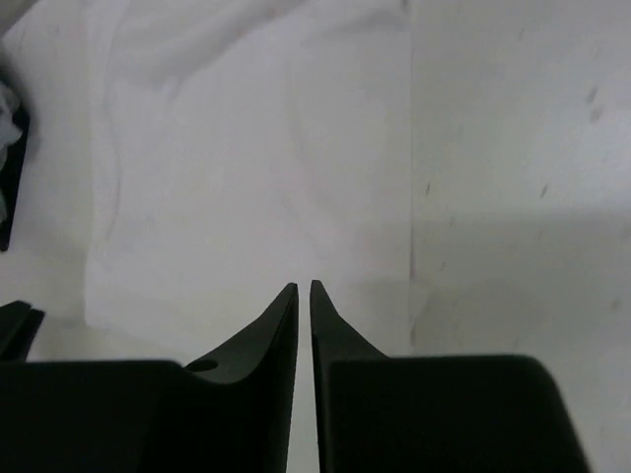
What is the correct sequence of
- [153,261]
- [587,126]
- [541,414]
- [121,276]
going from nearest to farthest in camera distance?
[541,414] < [587,126] < [153,261] < [121,276]

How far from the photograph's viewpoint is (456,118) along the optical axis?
7.46 inches

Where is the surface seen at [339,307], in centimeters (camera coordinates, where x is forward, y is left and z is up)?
(23.6, -1.4, -4.1)

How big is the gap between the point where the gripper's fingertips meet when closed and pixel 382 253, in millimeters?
81

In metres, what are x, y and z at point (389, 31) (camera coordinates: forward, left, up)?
(0.205, -0.039, 0.111)

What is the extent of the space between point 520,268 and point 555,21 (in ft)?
0.355

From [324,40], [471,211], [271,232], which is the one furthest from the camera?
[271,232]

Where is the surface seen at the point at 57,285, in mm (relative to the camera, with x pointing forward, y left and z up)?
(462, 312, -54)

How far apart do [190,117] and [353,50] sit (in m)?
0.144

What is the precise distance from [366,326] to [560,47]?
16.5 cm

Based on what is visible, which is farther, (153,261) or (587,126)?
(153,261)

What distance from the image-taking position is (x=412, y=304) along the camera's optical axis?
0.210 meters

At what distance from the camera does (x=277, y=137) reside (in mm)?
253

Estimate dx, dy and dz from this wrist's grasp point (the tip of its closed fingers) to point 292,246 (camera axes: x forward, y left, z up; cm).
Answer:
(10.4, 1.1, 1.5)

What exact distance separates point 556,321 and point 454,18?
0.151 meters

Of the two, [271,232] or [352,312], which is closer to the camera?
[352,312]

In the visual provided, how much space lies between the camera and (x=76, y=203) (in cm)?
41.7

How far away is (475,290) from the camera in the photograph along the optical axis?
191 millimetres

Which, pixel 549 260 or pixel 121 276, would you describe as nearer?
pixel 549 260

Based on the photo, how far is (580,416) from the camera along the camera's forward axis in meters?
0.170

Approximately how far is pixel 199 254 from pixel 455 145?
0.206 m

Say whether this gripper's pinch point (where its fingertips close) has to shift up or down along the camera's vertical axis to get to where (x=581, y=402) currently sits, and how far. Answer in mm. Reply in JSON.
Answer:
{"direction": "down", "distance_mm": 53}

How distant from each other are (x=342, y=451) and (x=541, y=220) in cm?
17.6

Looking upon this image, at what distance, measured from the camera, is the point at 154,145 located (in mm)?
328

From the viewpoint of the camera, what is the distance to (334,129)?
22.8 centimetres

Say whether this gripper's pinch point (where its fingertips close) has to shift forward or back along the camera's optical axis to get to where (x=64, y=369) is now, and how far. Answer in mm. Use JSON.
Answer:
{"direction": "back", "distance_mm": 115}

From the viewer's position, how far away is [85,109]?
39.1 cm
